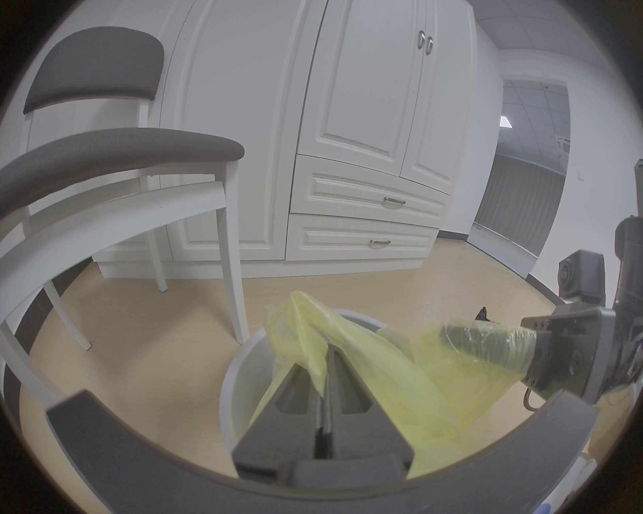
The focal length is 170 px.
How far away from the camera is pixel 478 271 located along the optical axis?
3.626 feet

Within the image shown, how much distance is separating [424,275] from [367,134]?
768 millimetres

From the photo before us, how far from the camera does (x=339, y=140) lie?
0.472 m

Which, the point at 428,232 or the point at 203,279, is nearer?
the point at 203,279

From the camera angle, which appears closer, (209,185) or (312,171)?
(209,185)

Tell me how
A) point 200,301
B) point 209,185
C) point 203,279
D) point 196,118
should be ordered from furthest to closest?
1. point 203,279
2. point 200,301
3. point 196,118
4. point 209,185

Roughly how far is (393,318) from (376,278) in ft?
0.816

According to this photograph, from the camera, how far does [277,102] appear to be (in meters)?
0.364

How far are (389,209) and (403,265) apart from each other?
36.5 cm

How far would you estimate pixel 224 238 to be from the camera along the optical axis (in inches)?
9.98

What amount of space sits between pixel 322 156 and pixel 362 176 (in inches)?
6.11

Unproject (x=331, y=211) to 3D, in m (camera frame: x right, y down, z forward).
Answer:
(0.033, -0.159, 0.585)

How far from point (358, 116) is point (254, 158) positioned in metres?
0.344

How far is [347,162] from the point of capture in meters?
0.513

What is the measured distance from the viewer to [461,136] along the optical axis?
0.571 metres

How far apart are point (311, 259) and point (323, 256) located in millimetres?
46

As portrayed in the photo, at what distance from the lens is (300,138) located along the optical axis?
0.437 metres

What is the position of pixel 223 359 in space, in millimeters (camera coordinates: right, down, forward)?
(-232, 242, 342)

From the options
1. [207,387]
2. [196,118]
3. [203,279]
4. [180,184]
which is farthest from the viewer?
[203,279]

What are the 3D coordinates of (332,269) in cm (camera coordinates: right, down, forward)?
(4.6, 5.1, 73.3)

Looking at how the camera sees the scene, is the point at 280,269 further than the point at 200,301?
Yes

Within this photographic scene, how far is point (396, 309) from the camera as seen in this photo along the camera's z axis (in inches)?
24.01

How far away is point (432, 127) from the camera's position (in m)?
0.522
